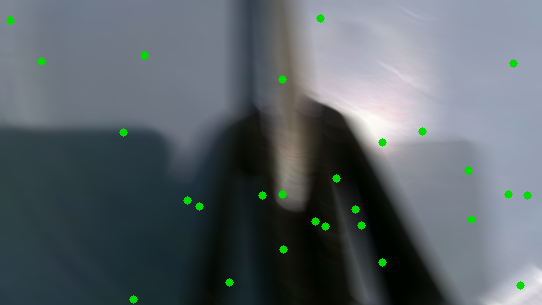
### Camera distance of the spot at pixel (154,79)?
~13.1 cm

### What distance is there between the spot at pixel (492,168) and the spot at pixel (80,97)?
~9.6 cm

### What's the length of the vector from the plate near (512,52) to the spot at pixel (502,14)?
~0.9 cm

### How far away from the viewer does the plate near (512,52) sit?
~14.3 cm

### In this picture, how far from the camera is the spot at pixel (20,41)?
~12.4 cm

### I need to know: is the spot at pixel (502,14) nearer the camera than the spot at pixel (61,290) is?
nope

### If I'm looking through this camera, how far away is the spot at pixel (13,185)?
~12.1 cm

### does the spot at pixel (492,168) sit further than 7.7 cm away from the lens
yep

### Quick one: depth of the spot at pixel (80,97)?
~12.7 cm

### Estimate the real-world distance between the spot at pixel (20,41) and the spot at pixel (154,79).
~3.0 cm

